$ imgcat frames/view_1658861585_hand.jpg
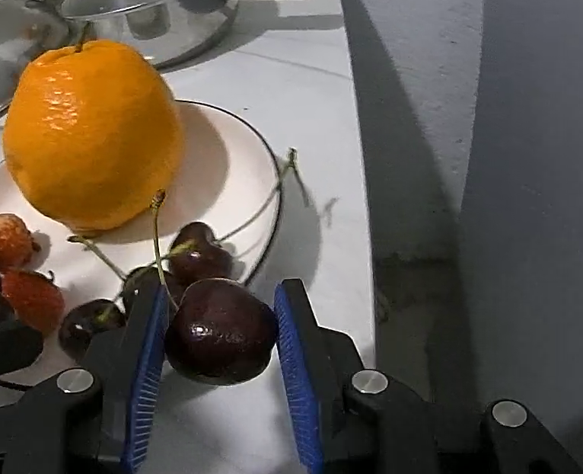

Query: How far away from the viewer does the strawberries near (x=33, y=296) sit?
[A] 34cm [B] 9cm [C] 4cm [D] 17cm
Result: [D]
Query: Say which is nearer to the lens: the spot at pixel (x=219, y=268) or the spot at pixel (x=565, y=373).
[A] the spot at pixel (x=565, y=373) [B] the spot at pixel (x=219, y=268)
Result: [B]
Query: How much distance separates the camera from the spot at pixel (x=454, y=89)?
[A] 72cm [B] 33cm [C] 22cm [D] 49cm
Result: [A]
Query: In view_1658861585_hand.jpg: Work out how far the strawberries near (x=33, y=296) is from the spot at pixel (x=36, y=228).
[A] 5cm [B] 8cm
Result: [B]
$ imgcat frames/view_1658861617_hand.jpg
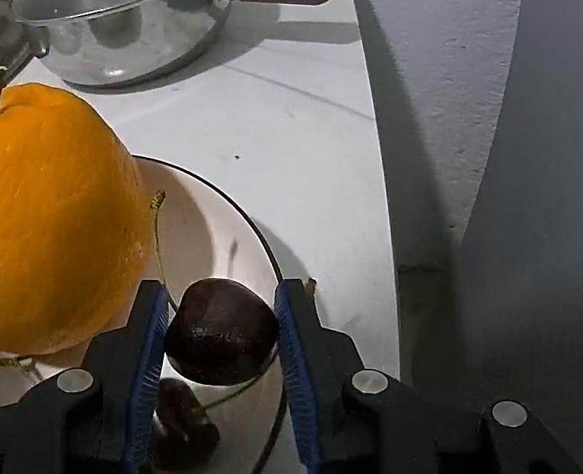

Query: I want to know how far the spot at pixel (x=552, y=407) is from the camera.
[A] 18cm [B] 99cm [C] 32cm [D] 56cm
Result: [C]
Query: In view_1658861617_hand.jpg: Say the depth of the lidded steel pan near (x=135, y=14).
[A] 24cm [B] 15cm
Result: [A]
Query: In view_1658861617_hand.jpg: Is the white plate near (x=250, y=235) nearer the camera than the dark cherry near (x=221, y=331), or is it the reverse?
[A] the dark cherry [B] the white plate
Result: [A]
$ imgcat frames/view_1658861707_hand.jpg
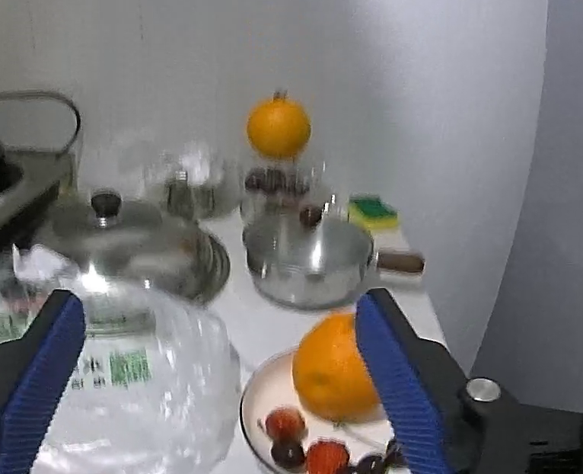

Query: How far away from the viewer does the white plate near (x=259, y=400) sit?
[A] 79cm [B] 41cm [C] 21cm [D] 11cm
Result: [B]
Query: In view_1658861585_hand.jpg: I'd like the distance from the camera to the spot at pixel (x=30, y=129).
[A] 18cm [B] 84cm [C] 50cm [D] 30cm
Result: [A]
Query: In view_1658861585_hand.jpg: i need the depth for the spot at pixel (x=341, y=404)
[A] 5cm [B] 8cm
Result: [B]
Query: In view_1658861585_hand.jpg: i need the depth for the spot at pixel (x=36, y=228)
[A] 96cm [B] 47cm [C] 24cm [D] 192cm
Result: [C]
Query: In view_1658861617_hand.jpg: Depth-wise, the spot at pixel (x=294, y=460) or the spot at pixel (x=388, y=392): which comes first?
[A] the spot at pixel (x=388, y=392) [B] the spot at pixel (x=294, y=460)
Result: [A]
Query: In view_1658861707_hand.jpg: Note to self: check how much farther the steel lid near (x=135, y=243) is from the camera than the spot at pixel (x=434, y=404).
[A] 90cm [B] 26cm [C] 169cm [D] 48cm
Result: [D]
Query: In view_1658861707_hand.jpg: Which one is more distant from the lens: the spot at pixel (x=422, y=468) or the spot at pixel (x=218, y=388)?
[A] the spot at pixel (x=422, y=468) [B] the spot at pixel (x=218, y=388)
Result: [B]
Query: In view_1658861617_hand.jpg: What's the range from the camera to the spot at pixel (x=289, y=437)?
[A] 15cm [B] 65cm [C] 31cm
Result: [A]
